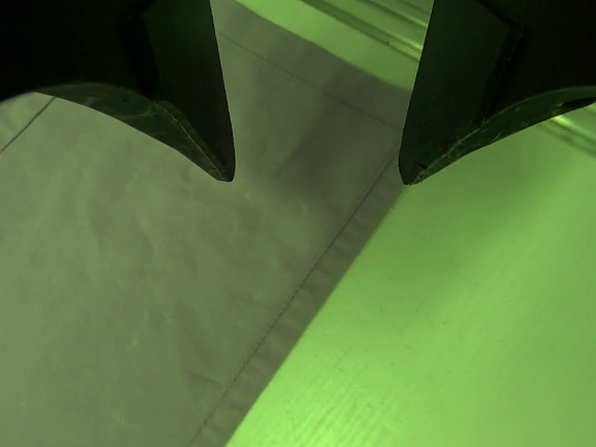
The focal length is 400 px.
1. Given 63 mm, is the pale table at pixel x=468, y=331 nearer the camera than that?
no
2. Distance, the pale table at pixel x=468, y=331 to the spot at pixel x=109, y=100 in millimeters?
approximately 141 mm
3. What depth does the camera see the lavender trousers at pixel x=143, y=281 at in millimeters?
approximately 175 mm
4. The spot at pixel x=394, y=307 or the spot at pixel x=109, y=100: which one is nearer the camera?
the spot at pixel x=109, y=100
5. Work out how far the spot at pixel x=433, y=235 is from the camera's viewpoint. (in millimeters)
approximately 163 mm
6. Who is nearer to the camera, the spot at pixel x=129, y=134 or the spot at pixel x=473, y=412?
the spot at pixel x=473, y=412
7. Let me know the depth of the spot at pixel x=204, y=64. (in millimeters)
approximately 104 mm
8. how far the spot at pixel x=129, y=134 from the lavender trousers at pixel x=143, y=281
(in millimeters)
approximately 75 mm
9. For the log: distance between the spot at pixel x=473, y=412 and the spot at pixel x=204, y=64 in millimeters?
approximately 145 mm
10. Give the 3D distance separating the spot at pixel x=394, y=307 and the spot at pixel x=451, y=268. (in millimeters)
approximately 28 mm
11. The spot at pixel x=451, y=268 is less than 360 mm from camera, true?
yes
